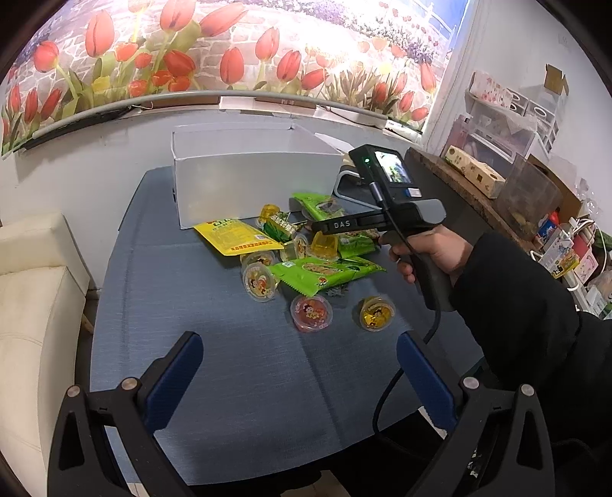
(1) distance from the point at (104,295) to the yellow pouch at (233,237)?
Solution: ~199 mm
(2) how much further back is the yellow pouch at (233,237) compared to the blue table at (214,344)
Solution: ~65 mm
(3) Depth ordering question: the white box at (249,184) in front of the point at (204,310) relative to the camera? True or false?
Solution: false
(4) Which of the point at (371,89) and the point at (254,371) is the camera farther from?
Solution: the point at (371,89)
